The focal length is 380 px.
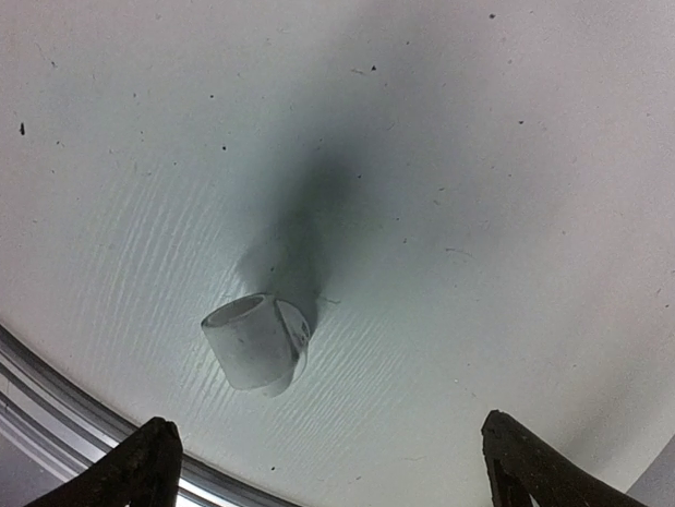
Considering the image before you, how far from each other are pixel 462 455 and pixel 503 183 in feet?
0.59

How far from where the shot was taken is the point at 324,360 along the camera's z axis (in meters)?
0.20

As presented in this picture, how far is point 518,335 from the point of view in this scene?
0.678 feet

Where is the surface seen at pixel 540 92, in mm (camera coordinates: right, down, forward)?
(114, -90, 177)

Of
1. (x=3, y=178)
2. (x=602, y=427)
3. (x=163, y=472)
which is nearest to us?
(x=163, y=472)

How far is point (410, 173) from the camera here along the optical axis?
7.28 inches

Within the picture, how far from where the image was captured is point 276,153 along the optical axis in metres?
0.18

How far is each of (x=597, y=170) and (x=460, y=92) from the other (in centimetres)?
10.0

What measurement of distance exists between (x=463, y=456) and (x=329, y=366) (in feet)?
0.40

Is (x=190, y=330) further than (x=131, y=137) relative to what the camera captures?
Yes

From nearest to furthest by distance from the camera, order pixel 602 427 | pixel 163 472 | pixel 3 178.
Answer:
pixel 163 472, pixel 3 178, pixel 602 427

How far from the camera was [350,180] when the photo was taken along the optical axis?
18.4 cm

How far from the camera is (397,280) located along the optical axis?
7.73 inches

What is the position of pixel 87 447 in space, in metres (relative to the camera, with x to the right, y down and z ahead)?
(-0.179, 0.140, 0.204)

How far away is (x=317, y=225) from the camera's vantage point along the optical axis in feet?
0.62

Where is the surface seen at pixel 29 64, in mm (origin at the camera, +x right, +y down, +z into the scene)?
(-192, -119, 159)

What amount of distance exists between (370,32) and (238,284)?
5.84 inches

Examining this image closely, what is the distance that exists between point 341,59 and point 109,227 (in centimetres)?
15.4

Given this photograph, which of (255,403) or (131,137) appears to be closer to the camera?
(131,137)

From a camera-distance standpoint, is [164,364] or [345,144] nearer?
[345,144]

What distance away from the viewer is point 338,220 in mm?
189

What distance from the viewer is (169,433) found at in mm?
88

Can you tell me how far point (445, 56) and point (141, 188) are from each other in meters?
0.17
